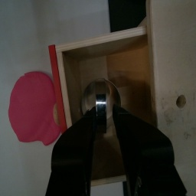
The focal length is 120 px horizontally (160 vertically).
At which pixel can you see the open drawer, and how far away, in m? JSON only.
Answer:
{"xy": [126, 65], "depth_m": 0.187}

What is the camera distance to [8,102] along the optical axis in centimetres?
19.3

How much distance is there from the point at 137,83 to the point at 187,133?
0.097m

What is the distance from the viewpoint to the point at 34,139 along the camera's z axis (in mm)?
199

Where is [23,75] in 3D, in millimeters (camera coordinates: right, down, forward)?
(-118, -27, 188)

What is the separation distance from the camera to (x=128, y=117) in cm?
10.6

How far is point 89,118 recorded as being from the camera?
11.0cm

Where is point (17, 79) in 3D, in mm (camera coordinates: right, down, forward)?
(-127, -22, 189)

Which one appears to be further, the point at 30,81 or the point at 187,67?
the point at 30,81

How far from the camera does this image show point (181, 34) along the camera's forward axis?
0.094 meters

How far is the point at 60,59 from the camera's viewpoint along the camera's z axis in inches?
4.32

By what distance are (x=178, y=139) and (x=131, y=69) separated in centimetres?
10.5

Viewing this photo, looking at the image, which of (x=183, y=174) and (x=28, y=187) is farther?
(x=28, y=187)

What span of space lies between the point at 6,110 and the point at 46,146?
78 millimetres

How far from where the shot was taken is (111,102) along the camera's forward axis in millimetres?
170

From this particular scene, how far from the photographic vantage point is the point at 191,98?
0.100m

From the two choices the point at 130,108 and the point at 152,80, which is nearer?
the point at 152,80

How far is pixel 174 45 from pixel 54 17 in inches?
6.49

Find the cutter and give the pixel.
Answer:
[99, 97]
